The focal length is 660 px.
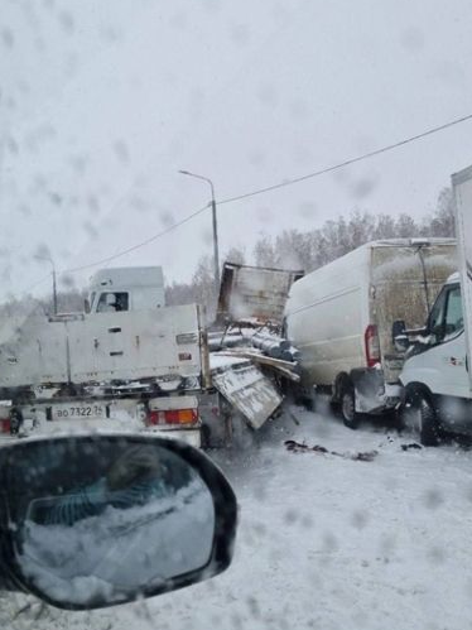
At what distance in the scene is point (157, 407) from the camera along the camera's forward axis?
586 cm

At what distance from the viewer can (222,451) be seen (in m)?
8.29

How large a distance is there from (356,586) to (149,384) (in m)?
2.75

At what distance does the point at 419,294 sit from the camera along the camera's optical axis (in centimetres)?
1060

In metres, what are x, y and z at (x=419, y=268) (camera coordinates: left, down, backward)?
(-2.98, -0.75, -10.64)

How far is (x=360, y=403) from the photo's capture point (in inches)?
428

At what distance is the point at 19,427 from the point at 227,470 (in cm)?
283

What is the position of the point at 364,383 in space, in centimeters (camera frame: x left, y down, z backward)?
(-211, 113, -1078)

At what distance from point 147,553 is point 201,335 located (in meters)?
4.84

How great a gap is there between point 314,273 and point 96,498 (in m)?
12.2

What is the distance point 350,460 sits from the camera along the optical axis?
8.01 metres

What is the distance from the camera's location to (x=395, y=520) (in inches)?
210

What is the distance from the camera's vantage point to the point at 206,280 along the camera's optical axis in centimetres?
955

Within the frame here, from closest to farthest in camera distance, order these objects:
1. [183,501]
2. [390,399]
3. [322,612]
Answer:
[183,501] → [322,612] → [390,399]

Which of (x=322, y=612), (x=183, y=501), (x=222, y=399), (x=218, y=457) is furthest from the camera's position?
(x=218, y=457)

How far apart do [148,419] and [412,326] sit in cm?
609

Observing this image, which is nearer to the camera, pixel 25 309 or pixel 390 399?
pixel 25 309

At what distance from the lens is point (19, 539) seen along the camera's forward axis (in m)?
1.26

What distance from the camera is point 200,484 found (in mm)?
1443

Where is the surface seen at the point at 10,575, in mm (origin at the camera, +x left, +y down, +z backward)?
(428, 494, -1232)

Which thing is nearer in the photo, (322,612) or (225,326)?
(322,612)

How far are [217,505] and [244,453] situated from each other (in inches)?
279
